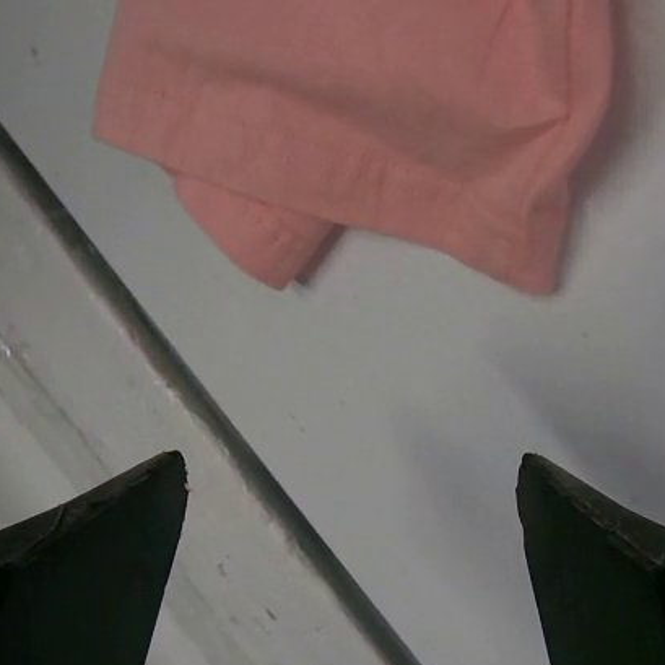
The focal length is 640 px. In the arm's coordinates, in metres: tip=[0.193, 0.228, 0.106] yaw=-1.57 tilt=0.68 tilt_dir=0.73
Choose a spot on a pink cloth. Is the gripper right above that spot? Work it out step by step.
Pink cloth: pixel (433, 122)
Spot straight below the gripper: (485, 350)
Gap right in the picture ~ -0.014 m
Gap up in the picture ~ 0.074 m
Picture right, in the arm's axes = (cos(yaw), sin(yaw)) = (cos(-1.57), sin(-1.57)) = (0.001, -1.000)
Picture up, in the arm's axes = (-sin(yaw), cos(yaw)) = (1.000, 0.001)
Move = gap right * picture right + gap up * picture up = -0.014 * (0.001, -1.000) + 0.074 * (1.000, 0.001) = (0.074, 0.014) m
New position = tip + move = (0.193, 0.228) + (0.074, 0.014) = (0.267, 0.242) m
Length of the move = sqrt(0.074**2 + 0.014**2) = 0.075 m
Lined up (within 0.02 m)? 0.075 >= 0.02, so no
